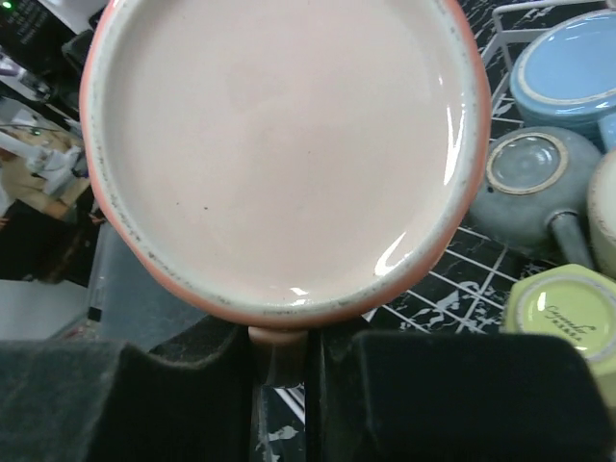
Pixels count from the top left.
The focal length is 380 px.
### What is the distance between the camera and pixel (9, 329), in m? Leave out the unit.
1.503

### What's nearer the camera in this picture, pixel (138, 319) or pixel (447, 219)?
pixel (447, 219)

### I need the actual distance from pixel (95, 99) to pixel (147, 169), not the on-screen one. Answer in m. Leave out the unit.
0.015

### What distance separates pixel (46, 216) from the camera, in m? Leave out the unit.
1.353

